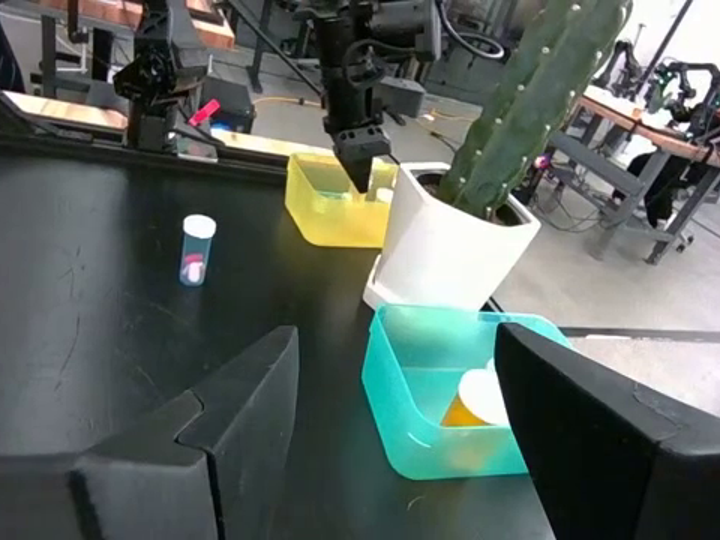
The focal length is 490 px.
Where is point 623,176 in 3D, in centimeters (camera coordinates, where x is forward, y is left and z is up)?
(292.5, -158.8, 56.7)

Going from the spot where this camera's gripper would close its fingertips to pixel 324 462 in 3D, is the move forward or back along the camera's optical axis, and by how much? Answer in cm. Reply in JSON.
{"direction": "forward", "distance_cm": 22.4}

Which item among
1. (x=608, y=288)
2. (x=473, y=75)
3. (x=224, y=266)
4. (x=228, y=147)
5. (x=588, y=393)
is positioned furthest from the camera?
(x=473, y=75)

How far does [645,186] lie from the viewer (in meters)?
2.82

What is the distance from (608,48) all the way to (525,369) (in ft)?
1.18

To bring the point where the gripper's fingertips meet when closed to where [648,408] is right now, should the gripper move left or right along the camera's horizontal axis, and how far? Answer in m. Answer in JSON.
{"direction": "right", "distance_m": 0.029}

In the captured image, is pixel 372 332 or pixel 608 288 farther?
pixel 608 288

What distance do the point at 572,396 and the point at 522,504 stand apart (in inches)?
12.73

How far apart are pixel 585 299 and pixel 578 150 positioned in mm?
1203

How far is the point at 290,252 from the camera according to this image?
537 mm

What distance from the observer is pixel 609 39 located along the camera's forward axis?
13.97 inches

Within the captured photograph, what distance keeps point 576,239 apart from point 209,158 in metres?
2.99

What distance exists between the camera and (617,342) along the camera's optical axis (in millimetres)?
2252

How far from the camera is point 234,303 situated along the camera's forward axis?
0.44 metres

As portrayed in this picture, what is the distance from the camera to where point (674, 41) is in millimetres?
3616

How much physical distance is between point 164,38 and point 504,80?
368mm

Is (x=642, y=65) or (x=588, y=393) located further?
(x=642, y=65)

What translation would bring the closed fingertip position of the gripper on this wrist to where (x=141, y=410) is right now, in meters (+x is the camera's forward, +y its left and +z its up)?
(0.215, 0.156, -0.075)

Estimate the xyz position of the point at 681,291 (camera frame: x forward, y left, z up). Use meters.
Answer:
(2.960, -1.966, -0.132)

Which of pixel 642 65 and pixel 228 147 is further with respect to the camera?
pixel 642 65

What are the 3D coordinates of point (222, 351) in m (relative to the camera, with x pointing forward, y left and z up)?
(0.389, 0.109, -0.065)

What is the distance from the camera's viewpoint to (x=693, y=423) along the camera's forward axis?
0.206ft

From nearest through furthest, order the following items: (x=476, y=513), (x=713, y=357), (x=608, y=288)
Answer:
(x=476, y=513) → (x=713, y=357) → (x=608, y=288)

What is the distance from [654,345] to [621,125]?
4.398 ft

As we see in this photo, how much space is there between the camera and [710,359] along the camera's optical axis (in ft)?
7.78

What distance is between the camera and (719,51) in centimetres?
406.7

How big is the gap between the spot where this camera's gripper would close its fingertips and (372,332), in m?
0.28
